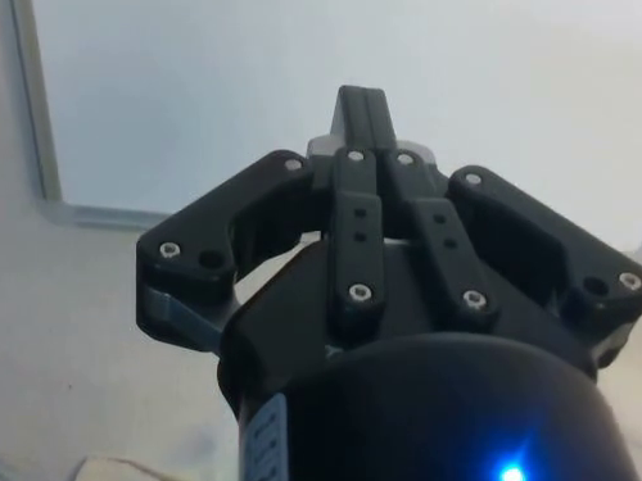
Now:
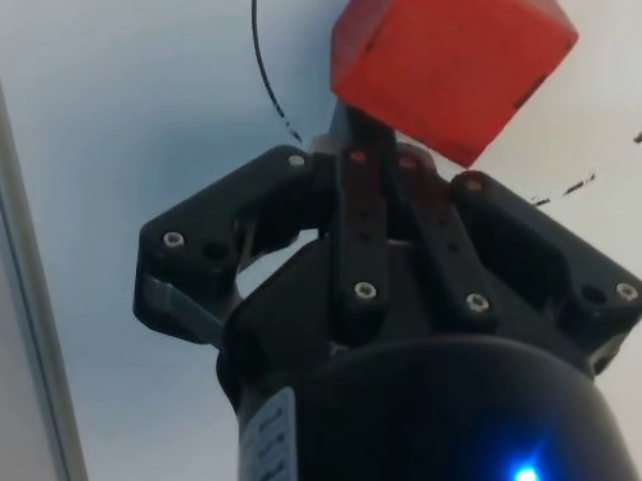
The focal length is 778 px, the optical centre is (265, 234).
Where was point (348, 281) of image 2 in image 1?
moved
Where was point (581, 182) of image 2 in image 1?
out of view
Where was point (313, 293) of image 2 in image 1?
moved
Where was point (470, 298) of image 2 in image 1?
moved
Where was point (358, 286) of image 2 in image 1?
moved
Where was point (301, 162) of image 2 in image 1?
moved
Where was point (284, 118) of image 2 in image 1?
out of view
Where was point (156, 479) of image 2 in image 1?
out of view
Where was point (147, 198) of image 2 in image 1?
out of view
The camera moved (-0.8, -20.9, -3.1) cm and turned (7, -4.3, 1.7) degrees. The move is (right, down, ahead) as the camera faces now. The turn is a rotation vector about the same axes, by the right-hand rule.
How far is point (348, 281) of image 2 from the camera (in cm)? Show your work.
Match in image 1: it moved, so can't triangulate
Estimated depth ≈ 14.5 cm
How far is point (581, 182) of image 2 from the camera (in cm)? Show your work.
Match in image 1: out of view, so can't triangulate
Estimated depth ≈ 29.8 cm
